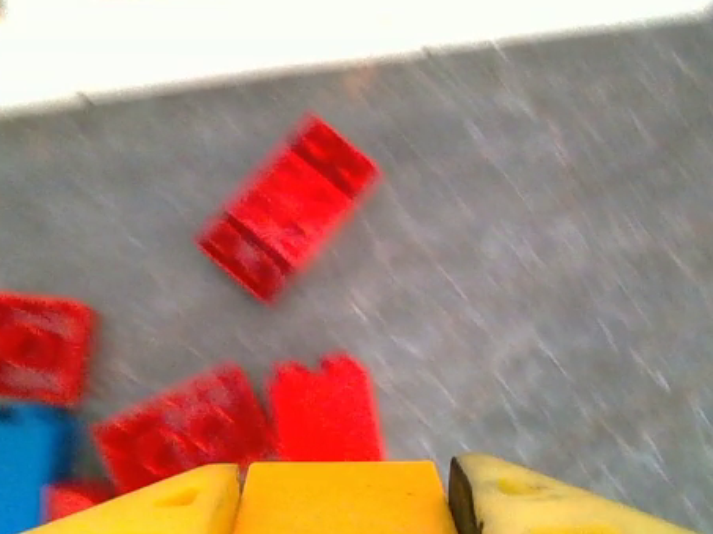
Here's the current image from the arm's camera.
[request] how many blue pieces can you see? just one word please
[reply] one
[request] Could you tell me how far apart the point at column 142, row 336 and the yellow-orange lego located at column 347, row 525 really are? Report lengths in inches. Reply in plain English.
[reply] It comes to 6 inches.
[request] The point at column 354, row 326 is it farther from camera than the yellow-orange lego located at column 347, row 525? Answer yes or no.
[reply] yes
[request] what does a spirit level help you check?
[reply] whether a surface is level
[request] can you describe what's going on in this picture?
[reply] a gripper with yellow fingers is at the bottom of the view with an orange-yellow block between them. several red toy bricks and a blue piece lie on a grey surface, with a bright white area along the top. the picture is a bit blurry.
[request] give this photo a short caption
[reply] toy bricks on a grey surface
